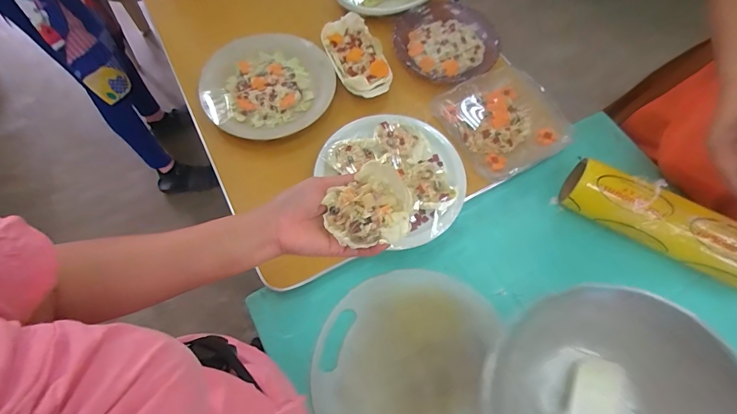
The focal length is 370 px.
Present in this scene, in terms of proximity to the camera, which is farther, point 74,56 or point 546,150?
point 74,56

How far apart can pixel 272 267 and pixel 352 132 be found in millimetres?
271

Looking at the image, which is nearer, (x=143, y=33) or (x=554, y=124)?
(x=554, y=124)

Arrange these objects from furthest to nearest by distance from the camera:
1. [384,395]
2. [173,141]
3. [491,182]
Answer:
[173,141]
[491,182]
[384,395]

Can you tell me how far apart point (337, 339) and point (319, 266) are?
114 mm

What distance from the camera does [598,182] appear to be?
57.7cm

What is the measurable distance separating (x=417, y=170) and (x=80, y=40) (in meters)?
1.071

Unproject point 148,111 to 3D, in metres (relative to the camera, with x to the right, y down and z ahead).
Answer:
(-0.930, -0.404, 1.557)

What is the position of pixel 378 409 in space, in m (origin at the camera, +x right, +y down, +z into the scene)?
(0.015, 0.289, 0.524)

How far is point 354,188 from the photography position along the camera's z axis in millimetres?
396

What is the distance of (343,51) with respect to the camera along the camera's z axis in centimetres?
74.0

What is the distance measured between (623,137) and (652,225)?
0.791 ft

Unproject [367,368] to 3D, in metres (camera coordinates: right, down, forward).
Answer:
(-0.001, 0.238, 0.544)

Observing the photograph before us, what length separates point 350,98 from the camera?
2.292 feet

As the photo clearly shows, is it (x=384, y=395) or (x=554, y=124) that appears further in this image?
(x=554, y=124)

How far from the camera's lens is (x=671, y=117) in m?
0.634

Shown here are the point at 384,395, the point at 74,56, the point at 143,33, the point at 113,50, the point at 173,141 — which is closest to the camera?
the point at 384,395

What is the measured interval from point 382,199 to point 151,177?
65.36 inches

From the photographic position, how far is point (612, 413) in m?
0.401

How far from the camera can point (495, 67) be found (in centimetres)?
71.4

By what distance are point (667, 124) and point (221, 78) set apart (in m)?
0.814

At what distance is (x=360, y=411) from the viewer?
52.5 cm

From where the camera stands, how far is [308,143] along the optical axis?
0.677 m
